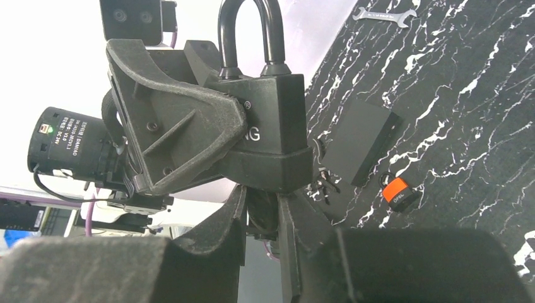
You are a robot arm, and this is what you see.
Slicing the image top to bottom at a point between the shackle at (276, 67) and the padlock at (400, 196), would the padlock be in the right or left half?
Right.
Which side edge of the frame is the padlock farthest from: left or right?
Left.
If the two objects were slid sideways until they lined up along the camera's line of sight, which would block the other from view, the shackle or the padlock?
The shackle.
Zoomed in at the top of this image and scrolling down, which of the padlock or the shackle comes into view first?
The shackle.
